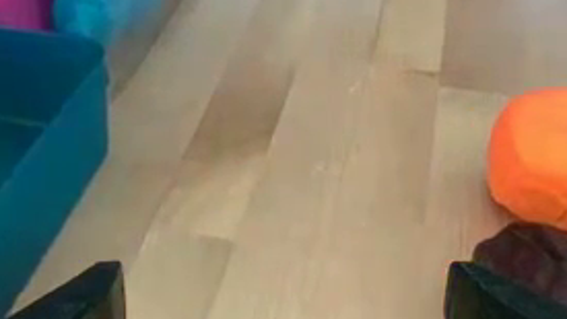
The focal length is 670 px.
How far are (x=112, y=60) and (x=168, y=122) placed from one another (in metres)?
0.060

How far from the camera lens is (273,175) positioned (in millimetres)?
385

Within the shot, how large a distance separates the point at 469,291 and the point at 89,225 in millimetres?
288

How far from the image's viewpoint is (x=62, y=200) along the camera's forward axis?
34.4 cm

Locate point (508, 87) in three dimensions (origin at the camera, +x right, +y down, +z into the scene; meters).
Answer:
(0.143, -0.046, 0.447)

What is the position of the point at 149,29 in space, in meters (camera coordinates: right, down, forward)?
(-0.099, -0.095, 0.482)

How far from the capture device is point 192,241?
0.347 meters

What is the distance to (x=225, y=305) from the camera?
0.320 meters

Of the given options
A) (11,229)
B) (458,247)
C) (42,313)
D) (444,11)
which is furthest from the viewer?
(444,11)

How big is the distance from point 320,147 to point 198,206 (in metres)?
0.085

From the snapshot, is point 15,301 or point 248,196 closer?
point 15,301

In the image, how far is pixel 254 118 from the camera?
0.423 metres

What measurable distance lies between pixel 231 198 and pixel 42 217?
0.103 metres

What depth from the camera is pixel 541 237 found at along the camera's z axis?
296 mm

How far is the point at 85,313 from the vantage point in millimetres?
82

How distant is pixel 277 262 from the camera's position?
0.340 m

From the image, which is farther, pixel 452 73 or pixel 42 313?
pixel 452 73
